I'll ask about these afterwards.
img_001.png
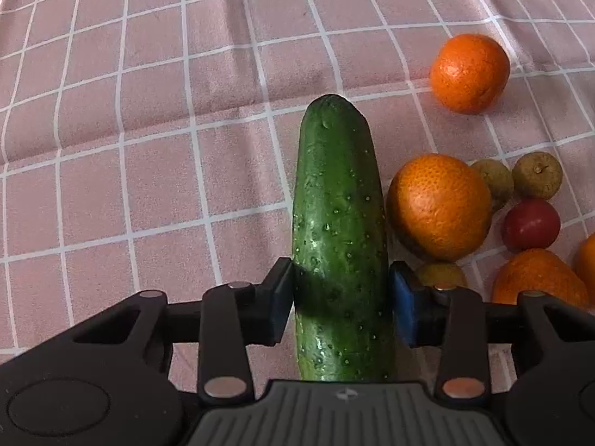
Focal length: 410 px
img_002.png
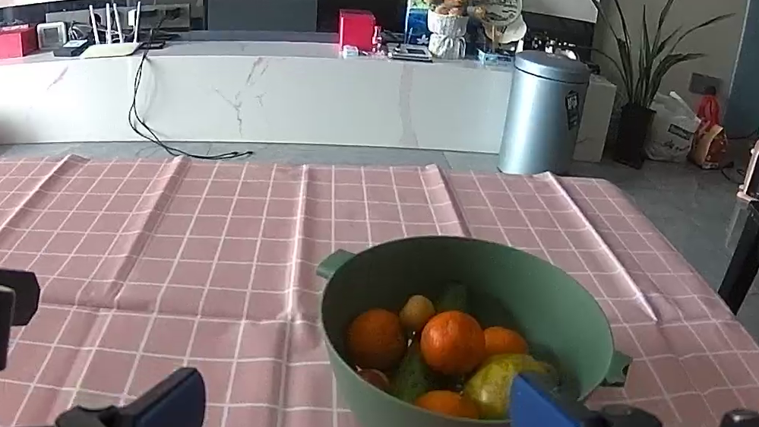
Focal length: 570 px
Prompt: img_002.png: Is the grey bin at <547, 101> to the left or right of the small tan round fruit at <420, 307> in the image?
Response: right

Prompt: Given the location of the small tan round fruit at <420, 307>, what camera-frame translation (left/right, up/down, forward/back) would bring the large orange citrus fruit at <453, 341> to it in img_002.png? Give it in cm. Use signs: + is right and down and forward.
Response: [-2, -2, 4]

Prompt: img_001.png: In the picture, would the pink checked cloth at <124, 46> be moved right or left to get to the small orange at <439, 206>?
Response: right

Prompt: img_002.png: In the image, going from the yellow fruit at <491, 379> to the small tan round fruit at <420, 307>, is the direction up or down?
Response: up

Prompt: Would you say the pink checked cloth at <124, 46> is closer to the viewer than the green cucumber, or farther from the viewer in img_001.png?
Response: farther

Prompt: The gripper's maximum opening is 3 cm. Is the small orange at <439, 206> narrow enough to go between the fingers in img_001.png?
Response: no

